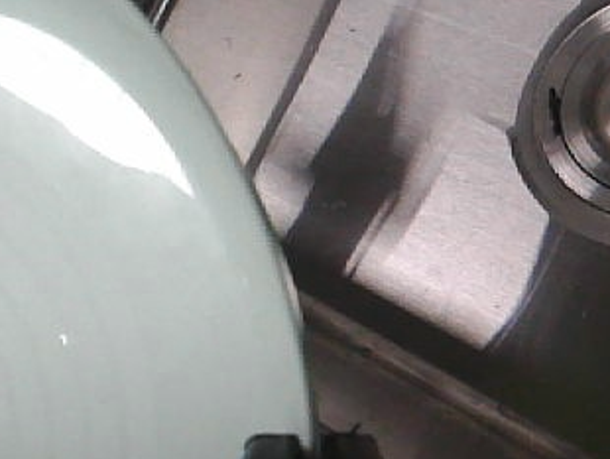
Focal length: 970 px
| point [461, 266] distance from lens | 47.0 cm. |
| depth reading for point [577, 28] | 45.7 cm. |
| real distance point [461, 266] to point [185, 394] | 33.9 cm. |
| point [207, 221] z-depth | 13.9 cm. |
